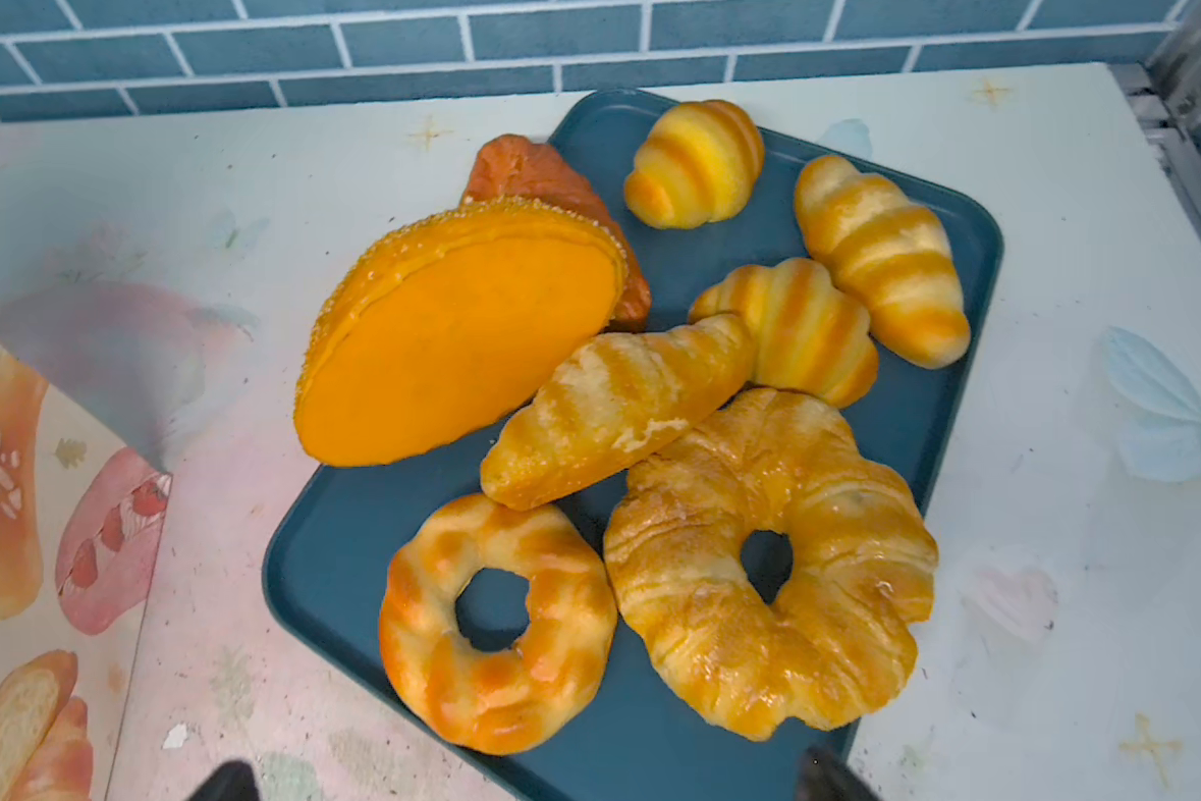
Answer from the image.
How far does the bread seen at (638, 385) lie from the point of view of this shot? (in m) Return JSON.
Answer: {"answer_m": 0.299}
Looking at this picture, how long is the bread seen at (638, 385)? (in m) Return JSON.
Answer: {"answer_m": 0.140}
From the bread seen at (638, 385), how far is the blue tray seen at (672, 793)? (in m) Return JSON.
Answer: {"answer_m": 0.161}
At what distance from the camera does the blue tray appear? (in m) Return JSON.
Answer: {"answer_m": 0.290}
